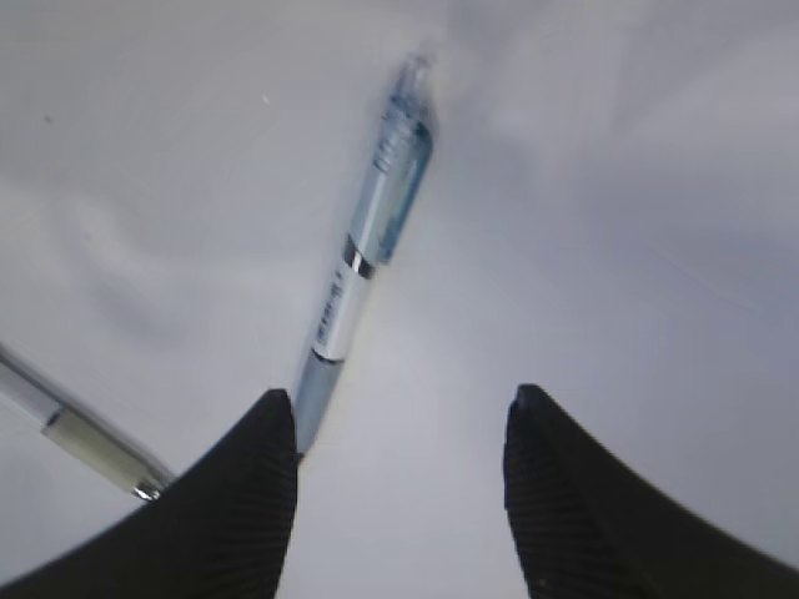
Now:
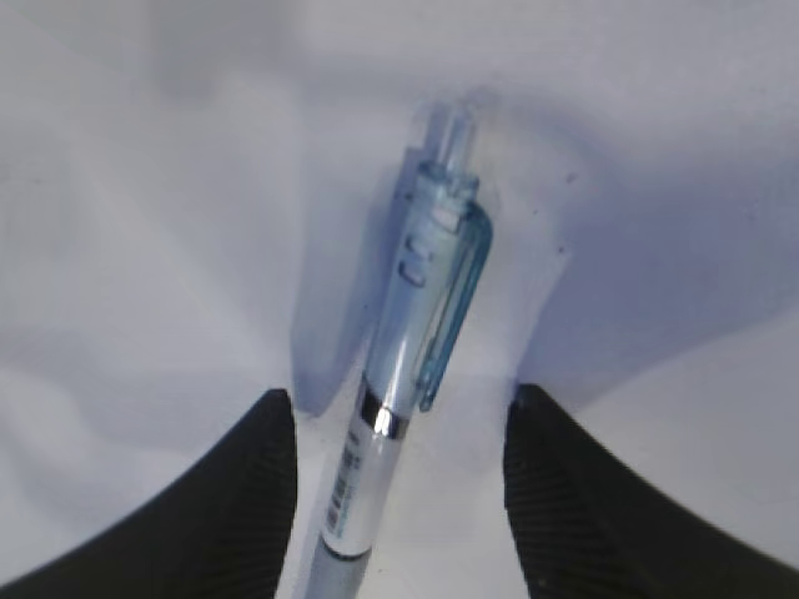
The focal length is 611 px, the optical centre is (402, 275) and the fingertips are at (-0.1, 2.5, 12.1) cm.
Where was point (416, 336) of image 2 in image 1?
[382, 207]
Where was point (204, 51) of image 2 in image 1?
out of view
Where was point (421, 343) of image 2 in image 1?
[384, 216]
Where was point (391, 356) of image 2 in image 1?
[365, 217]
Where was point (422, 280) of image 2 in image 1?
[388, 169]
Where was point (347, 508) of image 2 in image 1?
[331, 324]
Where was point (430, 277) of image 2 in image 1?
[393, 168]
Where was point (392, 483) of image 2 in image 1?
[365, 310]
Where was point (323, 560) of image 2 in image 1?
[312, 364]
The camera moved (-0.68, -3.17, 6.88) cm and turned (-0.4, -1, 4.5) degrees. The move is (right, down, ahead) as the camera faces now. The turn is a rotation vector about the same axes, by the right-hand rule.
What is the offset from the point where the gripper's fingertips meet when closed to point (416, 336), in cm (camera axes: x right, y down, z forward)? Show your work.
Same point in image 1: (382, 207)
Lens distortion: small
With the camera's turn undone = (382, 207) rotated by (0.4, 1, -4.5) degrees = (387, 204)
Parallax in y = 204 − 336 = -132 px
Pixels from centre = 204 − 275 = -71 px
Depth = (focal length × move down − pixels from centre × move ahead) ÷ parallax = (611 × (-3.17) − (-71) × 6.88) ÷ (-132) = (-1936.87 − (-488.48)) ÷ (-132) = -1448.39 ÷ (-132) = 11.0 cm
Right of the camera = (x − centre x) × depth ÷ focal length = (416 − 402) × 11.0 ÷ 611 = 0.3 cm
Down from the camera = (y − centre y) × depth ÷ focal length = (336 − 275) × 11.0 ÷ 611 = 1.1 cm
Offset = (right, down, depth) − fingertips = (0.3, 1.1, 11.0) − (-0.1, 2.5, 12.1) = (0.4, -1.4, -1.1) cm
Would closing now pinch that exact spot? maybe
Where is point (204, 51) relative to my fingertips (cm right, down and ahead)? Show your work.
Same point in image 1: out of view, so can't triangulate
Depth ≈ 10.3 cm
Right of the camera = (x − centre x) × depth ÷ focal length = (204 − 402) × 10.3 ÷ 611 = -3.3 cm
Down from the camera = (y − centre y) × depth ÷ focal length = (51 − 275) × 10.3 ÷ 611 = -3.8 cm
Offset = (right, down, depth) − fingertips = (-3.3, -3.8, 10.3) − (-0.1, 2.5, 12.1) = (-3.2, -6.3, -1.8) cm
Would closing now pinch that exact spot? no
